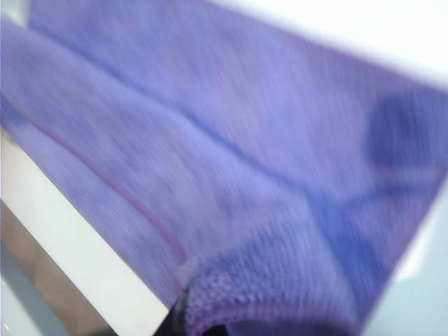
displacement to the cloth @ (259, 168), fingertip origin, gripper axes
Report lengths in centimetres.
2.2 right, 0.5 up, 6.3 forward

